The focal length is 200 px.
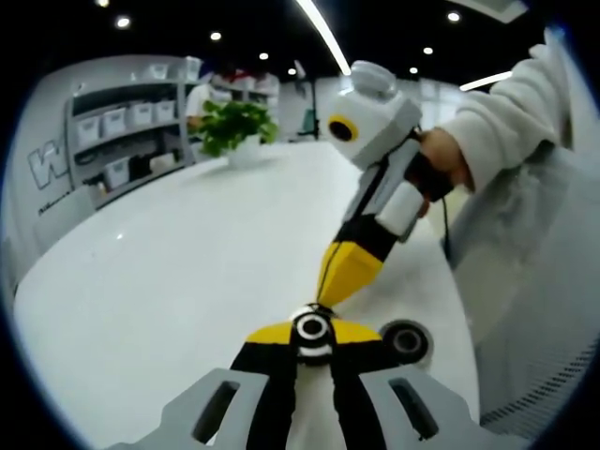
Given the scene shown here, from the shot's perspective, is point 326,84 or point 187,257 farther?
point 326,84

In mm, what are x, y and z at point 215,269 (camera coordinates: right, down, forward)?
(-107, 46, 210)

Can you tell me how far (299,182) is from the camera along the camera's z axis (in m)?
0.502

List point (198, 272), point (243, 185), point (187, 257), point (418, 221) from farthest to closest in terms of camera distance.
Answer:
point (243, 185) → point (418, 221) → point (187, 257) → point (198, 272)

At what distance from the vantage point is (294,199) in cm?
39.3

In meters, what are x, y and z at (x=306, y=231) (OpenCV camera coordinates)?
(-0.002, 0.001, 0.279)

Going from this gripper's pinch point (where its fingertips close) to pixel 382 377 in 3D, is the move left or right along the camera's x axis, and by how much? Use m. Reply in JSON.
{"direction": "right", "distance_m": 0.022}

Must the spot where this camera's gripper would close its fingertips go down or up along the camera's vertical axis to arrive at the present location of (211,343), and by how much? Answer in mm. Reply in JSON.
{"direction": "down", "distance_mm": 32}

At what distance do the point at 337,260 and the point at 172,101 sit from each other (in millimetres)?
2541

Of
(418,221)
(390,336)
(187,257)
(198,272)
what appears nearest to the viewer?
(390,336)

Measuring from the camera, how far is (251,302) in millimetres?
169

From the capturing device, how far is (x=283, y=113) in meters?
4.579

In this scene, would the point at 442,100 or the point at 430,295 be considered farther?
the point at 442,100

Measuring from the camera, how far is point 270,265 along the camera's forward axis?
0.705 feet

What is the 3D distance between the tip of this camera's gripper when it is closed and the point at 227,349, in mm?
74

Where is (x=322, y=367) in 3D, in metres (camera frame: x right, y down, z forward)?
(0.011, 0.094, 0.113)

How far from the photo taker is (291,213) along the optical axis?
33.4 centimetres

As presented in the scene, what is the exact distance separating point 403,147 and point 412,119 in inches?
0.97

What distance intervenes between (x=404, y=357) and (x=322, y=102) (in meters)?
5.539

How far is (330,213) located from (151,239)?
32.4 centimetres

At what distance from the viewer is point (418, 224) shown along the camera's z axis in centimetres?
28.1

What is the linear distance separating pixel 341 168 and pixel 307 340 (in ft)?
1.994

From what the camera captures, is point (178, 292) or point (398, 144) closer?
point (398, 144)

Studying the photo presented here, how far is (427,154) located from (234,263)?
0.740 feet

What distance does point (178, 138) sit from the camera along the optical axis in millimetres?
2247

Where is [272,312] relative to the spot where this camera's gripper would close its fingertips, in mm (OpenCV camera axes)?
(-34, 12, 43)

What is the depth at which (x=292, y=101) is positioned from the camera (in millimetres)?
4376
